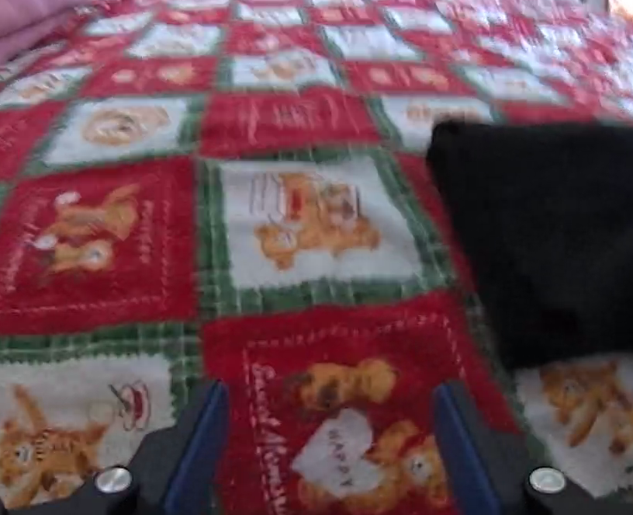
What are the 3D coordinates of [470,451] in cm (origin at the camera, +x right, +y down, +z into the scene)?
(3.0, 3.8, 8.4)

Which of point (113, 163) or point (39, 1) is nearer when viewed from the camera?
point (113, 163)

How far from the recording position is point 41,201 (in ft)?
0.651

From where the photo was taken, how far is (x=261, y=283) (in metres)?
0.174

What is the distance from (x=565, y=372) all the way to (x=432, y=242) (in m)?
0.075

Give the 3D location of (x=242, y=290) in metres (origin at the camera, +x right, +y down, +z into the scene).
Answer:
(-0.027, 0.012, 0.171)

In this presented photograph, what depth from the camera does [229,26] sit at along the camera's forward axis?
478 millimetres

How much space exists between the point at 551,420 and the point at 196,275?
13.9cm

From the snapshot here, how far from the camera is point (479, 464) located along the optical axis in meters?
0.079

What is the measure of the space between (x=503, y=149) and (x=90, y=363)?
0.192 m

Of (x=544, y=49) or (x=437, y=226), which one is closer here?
(x=437, y=226)

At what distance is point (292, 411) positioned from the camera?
0.471 ft

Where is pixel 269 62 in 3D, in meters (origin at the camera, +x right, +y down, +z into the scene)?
(-0.038, -0.156, 0.357)

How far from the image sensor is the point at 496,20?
68.5cm

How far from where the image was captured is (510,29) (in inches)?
25.17

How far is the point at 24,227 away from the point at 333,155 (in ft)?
0.501

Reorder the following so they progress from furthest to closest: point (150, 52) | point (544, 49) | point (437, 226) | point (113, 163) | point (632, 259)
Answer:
point (544, 49) → point (150, 52) → point (113, 163) → point (437, 226) → point (632, 259)

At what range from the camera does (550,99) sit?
13.68 inches

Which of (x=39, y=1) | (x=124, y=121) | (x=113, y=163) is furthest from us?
(x=39, y=1)

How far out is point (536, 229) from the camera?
7.02 inches

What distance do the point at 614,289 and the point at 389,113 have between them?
17.7cm

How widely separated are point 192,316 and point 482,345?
0.103 meters
